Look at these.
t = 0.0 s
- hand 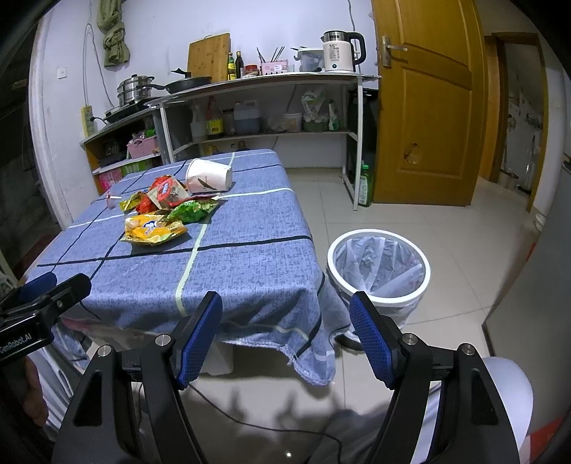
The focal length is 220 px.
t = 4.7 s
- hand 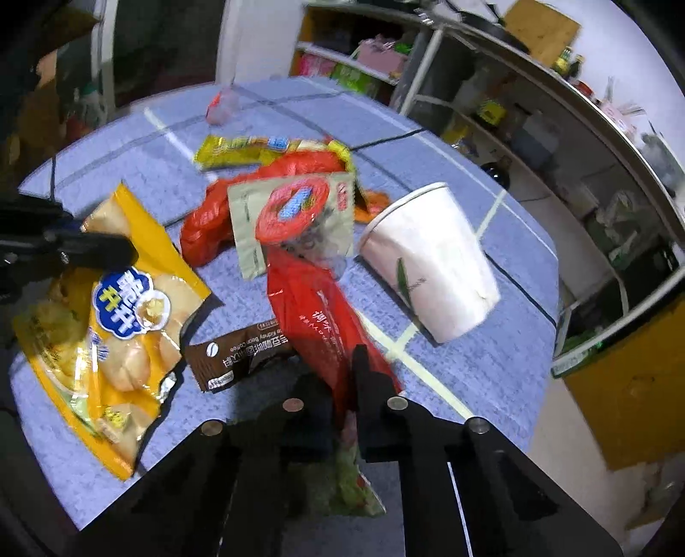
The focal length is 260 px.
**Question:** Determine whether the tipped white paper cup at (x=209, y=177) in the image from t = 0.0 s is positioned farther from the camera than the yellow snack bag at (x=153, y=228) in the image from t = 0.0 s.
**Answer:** Yes

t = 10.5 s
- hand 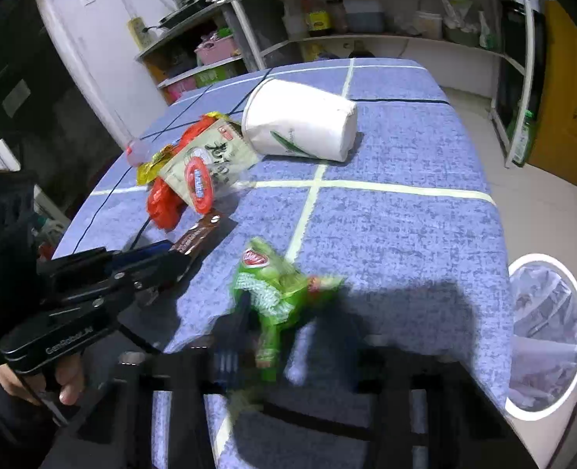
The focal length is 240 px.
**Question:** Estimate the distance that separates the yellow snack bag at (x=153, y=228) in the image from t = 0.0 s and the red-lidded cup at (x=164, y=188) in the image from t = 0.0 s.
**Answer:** 0.10 metres

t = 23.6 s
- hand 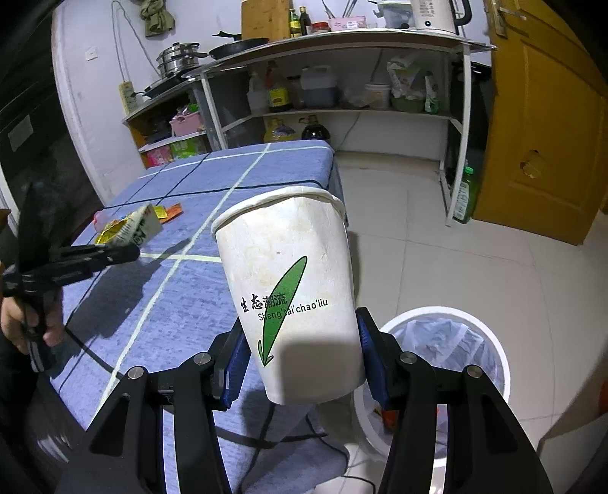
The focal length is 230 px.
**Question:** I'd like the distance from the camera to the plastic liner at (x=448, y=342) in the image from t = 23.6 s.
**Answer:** 0.32 metres

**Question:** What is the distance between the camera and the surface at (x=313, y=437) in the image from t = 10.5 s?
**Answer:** 0.09 metres

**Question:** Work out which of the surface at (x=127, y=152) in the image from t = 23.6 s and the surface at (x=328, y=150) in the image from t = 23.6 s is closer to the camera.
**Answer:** The surface at (x=328, y=150) in the image from t = 23.6 s

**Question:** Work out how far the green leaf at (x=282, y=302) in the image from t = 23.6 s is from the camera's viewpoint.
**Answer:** 0.08 metres

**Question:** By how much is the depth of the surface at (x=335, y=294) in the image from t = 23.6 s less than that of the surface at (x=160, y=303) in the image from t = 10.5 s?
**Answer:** 0.07 metres

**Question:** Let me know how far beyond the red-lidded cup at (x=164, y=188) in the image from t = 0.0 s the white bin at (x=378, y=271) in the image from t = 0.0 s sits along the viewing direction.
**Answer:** 0.22 metres

